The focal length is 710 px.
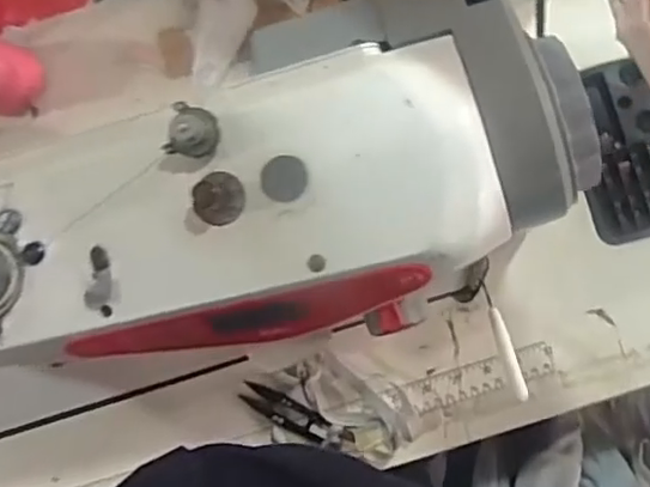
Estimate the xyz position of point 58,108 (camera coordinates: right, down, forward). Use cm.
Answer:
(-21.6, -11.7, 63.7)

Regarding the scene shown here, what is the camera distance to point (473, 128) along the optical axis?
0.352m

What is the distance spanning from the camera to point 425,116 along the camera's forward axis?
0.354 m

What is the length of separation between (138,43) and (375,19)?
30.1 cm

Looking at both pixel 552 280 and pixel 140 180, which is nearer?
pixel 140 180

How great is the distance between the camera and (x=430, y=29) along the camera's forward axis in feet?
1.245

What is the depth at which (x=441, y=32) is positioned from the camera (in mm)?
378

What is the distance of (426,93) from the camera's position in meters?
0.357

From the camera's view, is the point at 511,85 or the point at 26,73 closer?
the point at 511,85

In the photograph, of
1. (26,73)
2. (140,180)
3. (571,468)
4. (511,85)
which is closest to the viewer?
(511,85)

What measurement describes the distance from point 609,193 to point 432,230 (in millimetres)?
253

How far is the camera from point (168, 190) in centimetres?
38.2

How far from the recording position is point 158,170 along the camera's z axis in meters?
0.385

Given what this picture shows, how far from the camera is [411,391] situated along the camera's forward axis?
1.874ft

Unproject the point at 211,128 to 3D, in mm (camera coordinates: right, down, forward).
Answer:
(-54, -59, 368)

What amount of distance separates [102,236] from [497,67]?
221 mm

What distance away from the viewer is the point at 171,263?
383mm

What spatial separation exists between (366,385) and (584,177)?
10.80 inches

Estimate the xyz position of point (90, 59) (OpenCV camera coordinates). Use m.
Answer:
(-0.191, -0.159, 0.633)

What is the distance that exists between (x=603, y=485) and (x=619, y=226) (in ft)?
1.112

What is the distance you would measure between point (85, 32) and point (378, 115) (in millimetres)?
376

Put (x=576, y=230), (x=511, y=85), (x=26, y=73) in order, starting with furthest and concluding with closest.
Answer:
(x=26, y=73), (x=576, y=230), (x=511, y=85)
